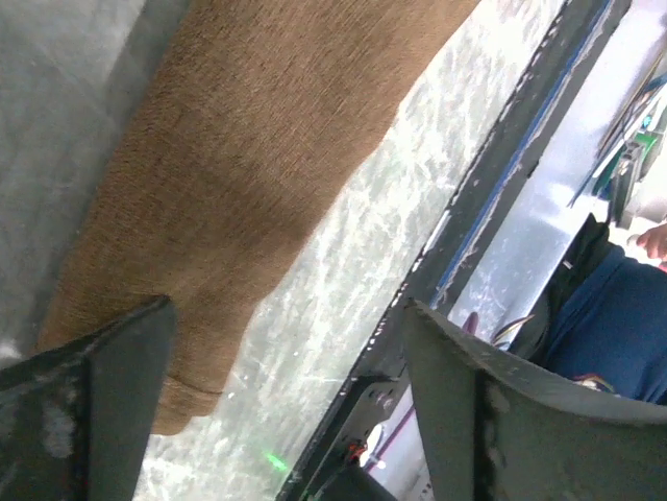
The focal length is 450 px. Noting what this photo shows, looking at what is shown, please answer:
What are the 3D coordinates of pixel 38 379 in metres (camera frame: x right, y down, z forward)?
(-0.053, 0.023, 0.076)

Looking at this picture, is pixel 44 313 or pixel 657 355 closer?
pixel 44 313

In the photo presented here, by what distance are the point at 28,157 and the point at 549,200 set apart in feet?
1.723

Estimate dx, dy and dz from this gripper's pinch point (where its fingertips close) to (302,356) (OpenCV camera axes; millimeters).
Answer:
(-2, 42, 109)

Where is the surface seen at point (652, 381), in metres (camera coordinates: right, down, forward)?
(0.642, 0.264, 0.942)

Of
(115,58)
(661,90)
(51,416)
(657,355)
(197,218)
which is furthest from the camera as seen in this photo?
(657,355)

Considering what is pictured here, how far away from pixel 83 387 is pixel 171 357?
66mm

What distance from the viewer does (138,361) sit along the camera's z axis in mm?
119

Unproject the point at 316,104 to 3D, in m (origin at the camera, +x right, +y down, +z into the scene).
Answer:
(-0.006, -0.045, 0.140)

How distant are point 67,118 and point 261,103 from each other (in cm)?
5.1

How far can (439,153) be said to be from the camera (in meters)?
0.270

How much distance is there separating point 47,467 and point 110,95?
8.8 cm

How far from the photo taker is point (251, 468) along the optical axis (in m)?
0.273

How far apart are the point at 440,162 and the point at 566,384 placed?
0.684ft

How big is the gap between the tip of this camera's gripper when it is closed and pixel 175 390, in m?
0.056

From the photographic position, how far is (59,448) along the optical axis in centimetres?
8.1

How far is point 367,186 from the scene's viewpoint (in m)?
0.228

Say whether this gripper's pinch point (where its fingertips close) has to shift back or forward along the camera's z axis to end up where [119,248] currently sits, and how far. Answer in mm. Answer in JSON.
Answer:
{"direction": "back", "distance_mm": 23}

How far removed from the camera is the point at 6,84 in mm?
96

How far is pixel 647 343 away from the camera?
3.076 ft

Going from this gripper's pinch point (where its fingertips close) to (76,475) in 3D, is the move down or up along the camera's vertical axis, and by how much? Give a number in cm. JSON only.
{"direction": "down", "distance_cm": 2.7}

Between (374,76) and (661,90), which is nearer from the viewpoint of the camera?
(374,76)

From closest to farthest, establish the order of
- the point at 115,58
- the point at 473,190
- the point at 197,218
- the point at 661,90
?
the point at 115,58
the point at 197,218
the point at 473,190
the point at 661,90

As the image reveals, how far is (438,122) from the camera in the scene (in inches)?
9.92

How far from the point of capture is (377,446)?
44.2cm

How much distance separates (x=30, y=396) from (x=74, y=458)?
23mm
